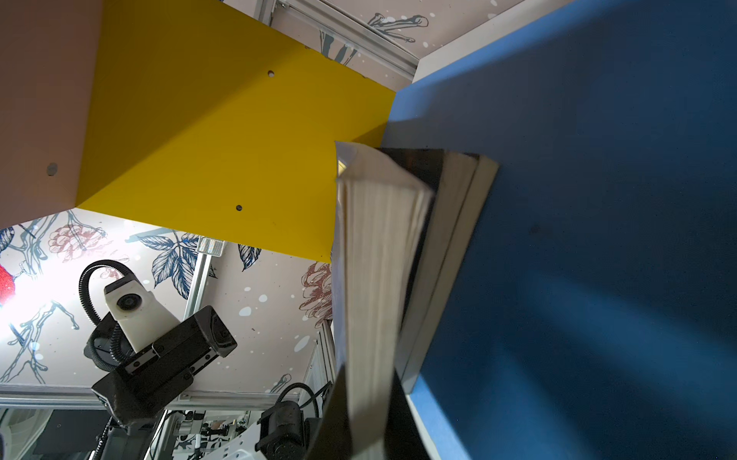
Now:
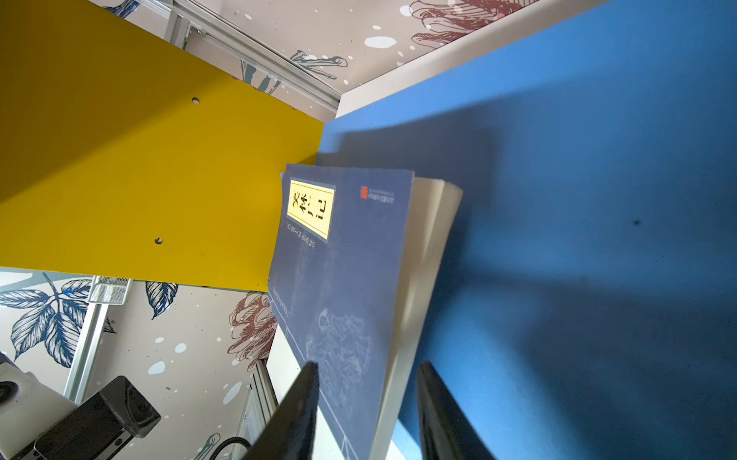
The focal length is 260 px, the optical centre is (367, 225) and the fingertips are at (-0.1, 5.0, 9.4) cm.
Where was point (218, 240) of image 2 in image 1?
[287, 211]
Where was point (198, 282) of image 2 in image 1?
[271, 248]
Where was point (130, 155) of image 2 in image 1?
[217, 129]
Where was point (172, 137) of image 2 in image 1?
[251, 111]
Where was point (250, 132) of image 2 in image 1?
[319, 104]
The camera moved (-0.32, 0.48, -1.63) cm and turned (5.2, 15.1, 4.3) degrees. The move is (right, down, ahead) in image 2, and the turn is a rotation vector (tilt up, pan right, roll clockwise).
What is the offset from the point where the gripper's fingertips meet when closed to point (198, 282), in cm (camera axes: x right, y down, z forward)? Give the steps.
Match in image 1: (271, 248)
Lens distortion: small, but non-square pixels can throw off triangulation
Depth by eye ≈ 26.4 cm
Right of the camera ≈ -17.2 cm
Down from the camera ≈ 5.4 cm
From the fingertips = (right, down, depth) - fingertips = (-17.2, 5.4, 26.4) - (-0.1, 5.0, 9.4) = (-17.1, 0.4, 17.0) cm
Between the fingers? no
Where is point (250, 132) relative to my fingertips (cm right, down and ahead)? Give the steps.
Match in image 1: (319, 104)
Lens distortion: small, but non-square pixels can throw off triangulation
Depth by eye ≈ 27.1 cm
Right of the camera ≈ -12.3 cm
Down from the camera ≈ -9.2 cm
From the fingertips = (right, down, depth) - fingertips = (-12.3, -9.2, 27.1) - (-0.1, 5.0, 9.4) = (-12.2, -14.2, 17.7) cm
Between the fingers? no
